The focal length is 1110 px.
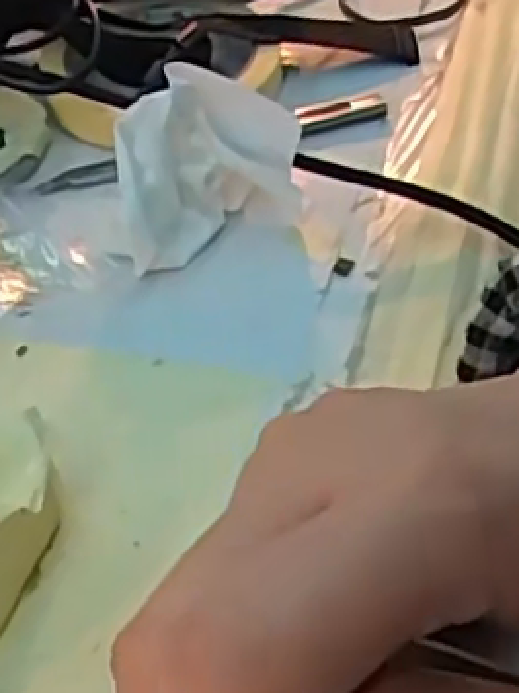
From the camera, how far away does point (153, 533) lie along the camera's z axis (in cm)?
29.7

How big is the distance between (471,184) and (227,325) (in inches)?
4.03

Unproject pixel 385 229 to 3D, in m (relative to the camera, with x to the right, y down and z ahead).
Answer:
(0.043, -0.040, 0.379)

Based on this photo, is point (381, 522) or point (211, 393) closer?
point (381, 522)

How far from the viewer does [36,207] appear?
0.399 meters

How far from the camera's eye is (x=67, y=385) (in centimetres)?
34.1

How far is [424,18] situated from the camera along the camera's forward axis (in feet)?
1.602

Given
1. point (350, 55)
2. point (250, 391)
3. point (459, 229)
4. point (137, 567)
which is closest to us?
point (137, 567)

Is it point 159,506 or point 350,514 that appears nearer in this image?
point 350,514

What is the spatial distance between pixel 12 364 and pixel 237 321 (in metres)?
0.072

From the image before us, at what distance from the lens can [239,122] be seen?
381 mm

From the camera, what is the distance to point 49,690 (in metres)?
0.265

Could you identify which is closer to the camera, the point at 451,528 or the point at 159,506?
the point at 451,528

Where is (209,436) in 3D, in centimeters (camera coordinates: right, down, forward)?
(-1.4, 2.6, 32.2)

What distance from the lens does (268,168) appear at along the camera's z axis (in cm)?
38.4

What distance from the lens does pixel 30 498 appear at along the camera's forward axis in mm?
261

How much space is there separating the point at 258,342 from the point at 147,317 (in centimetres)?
3.8

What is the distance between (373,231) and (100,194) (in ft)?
0.344

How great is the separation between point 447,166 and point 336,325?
84 mm

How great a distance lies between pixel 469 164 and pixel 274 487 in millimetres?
250

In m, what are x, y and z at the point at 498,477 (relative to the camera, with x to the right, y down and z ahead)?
(0.035, 0.019, 0.162)

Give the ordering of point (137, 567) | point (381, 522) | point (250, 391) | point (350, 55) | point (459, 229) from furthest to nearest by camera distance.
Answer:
1. point (350, 55)
2. point (459, 229)
3. point (250, 391)
4. point (137, 567)
5. point (381, 522)

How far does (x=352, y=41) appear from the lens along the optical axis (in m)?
0.467
